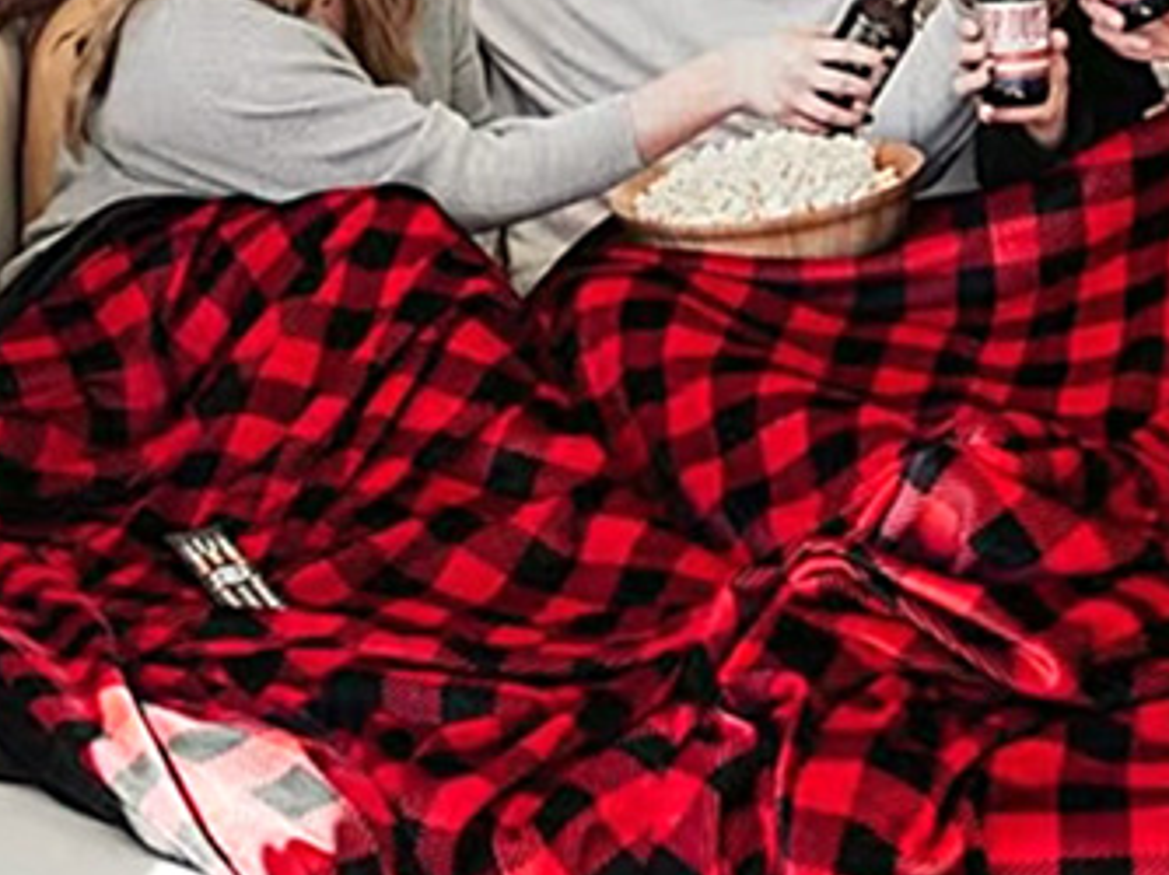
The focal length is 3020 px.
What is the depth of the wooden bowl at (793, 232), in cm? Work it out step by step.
Edge pixels: (607, 200), (921, 176)
Real size ≈ 24.8 cm
Size in pixels = √((921 - 607)² + (200 - 176)²) = 315 px
Depth = focal length × real size / size in pixels = 3020 × 24.8 / 315 = 237.8 cm
